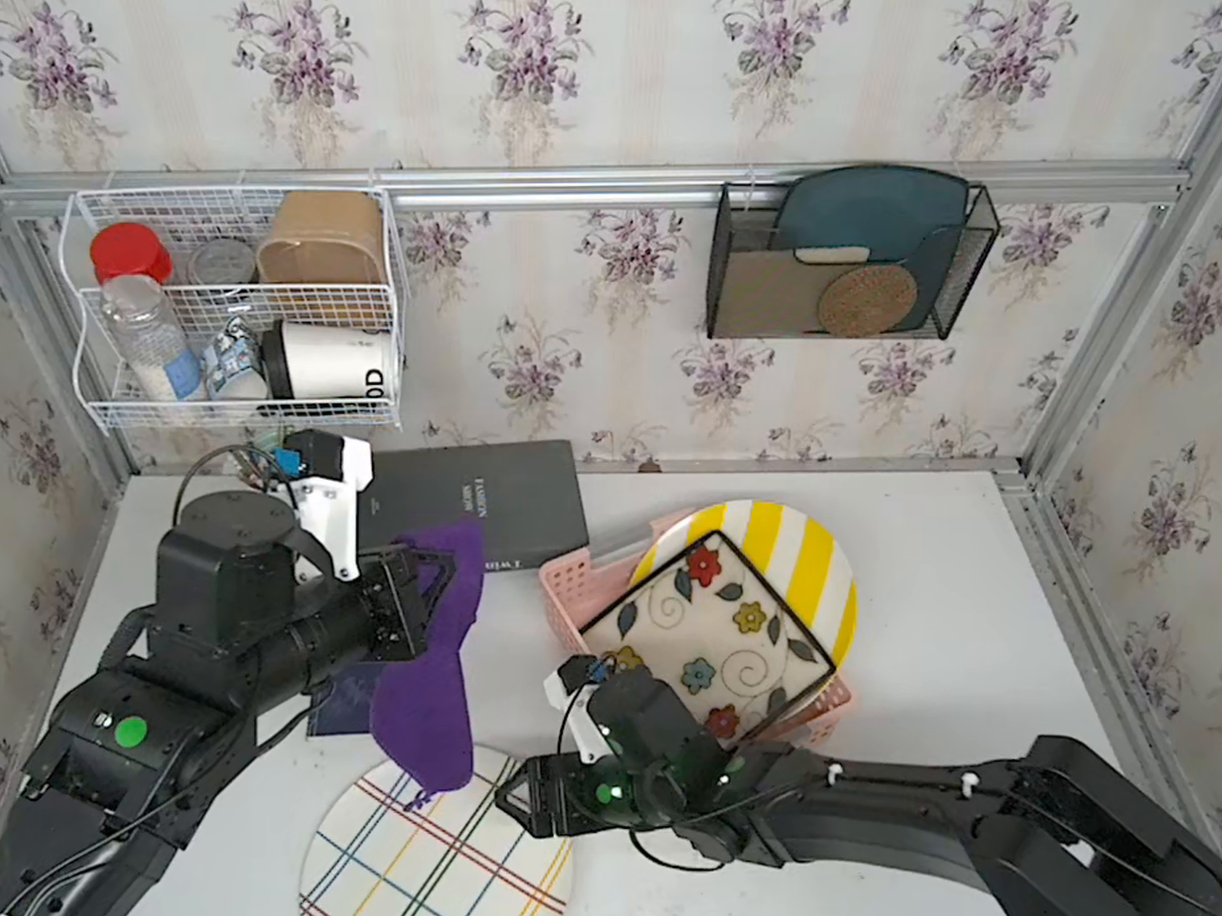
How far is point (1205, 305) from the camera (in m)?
0.983
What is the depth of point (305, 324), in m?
0.972
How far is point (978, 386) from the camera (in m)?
1.196
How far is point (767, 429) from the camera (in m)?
1.238
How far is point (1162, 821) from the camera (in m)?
0.497
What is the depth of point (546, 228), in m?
1.035
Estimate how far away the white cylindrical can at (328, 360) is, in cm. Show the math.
Actual size ≈ 12.4 cm
Edges: (262, 360), (393, 360)
Size in pixels = 393 - 262 = 131 px
Focal length ≈ 960 px
Distance = focal length × actual size / size in pixels = 960 × 12.4 / 131 = 90.9 cm
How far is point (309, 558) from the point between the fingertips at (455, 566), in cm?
18.4
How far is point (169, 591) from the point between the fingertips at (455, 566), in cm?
23.3
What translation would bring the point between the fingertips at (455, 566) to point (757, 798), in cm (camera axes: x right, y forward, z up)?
20.1, -4.3, -15.1
